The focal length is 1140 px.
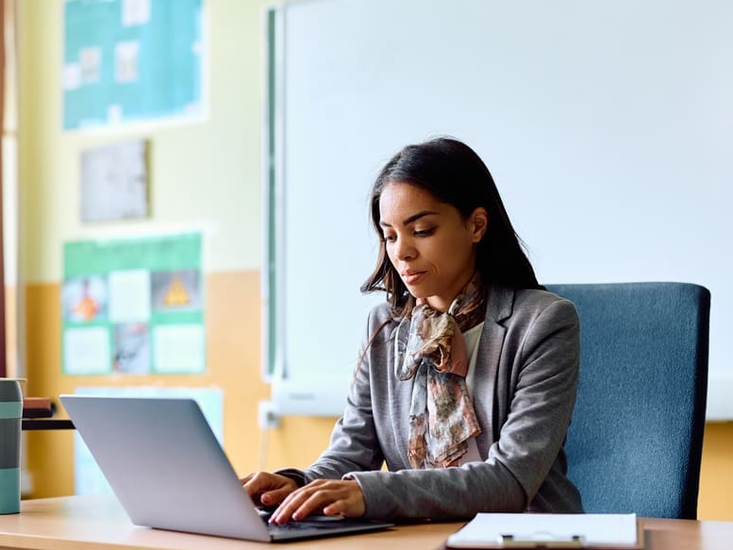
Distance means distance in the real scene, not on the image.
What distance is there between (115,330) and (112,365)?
0.36 ft

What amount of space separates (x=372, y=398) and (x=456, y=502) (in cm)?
39

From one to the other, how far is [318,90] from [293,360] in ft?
2.48

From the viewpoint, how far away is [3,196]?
12.1 ft

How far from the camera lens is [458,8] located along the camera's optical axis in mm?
2932

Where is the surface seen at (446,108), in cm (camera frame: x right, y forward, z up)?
(21, 293, 43)

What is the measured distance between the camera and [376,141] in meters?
3.04

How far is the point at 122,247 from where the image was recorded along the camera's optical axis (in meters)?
3.57

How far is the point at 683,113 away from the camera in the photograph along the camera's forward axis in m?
2.61

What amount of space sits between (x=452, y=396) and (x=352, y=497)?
0.35 m

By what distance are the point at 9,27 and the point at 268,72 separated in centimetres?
107

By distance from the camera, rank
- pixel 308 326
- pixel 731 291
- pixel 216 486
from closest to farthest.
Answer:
pixel 216 486 → pixel 731 291 → pixel 308 326

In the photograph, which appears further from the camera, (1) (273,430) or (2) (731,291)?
(1) (273,430)

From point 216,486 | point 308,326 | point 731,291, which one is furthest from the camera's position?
point 308,326

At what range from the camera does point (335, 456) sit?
1.71 metres

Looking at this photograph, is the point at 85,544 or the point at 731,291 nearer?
the point at 85,544

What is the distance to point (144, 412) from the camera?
123cm

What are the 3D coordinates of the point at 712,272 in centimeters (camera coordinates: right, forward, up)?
(77, 255, 1)

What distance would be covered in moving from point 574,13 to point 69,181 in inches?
70.5

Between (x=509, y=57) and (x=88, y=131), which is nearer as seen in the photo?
(x=509, y=57)

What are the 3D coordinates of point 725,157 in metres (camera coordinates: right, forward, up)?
(0.80, 2.54, 0.26)

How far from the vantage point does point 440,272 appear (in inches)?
65.1

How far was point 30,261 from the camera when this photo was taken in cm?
378
